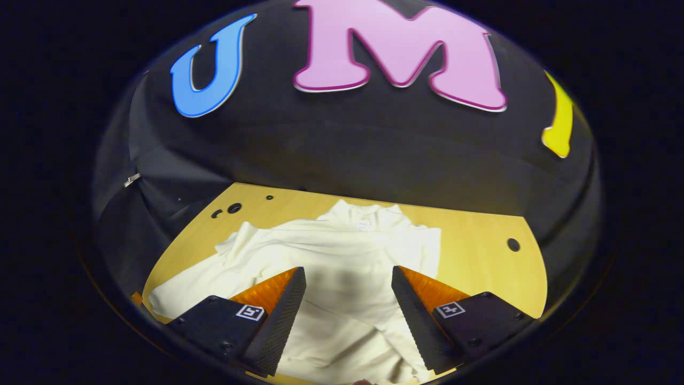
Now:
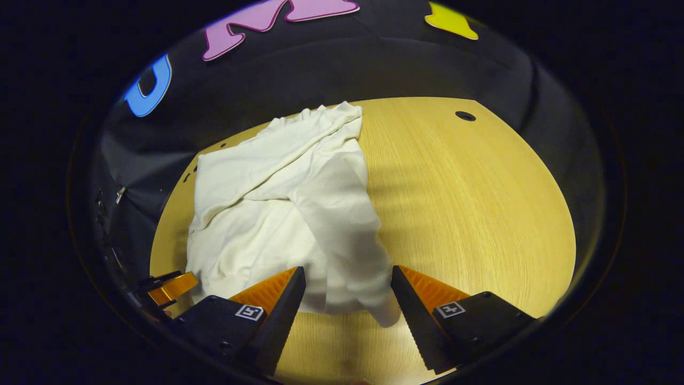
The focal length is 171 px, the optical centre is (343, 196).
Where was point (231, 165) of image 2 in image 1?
[293, 255]
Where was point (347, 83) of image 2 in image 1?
[432, 190]
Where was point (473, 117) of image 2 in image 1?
[518, 246]
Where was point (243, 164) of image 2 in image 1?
[311, 262]
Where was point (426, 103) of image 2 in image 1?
[487, 221]
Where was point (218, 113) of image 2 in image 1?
[279, 164]
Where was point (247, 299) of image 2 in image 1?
on the gripper
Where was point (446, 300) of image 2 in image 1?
on the gripper
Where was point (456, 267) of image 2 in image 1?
out of view
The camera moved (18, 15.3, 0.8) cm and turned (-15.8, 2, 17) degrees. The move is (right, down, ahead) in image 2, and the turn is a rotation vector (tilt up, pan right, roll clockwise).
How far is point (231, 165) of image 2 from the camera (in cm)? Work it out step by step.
In image 1: (293, 255)
Lens distortion: too large to triangulate
Depth by eye ≈ 33.7 cm
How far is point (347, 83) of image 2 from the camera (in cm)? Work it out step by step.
In image 1: (432, 190)
Lens distortion: too large to triangulate
Depth by eye ≈ 36.6 cm
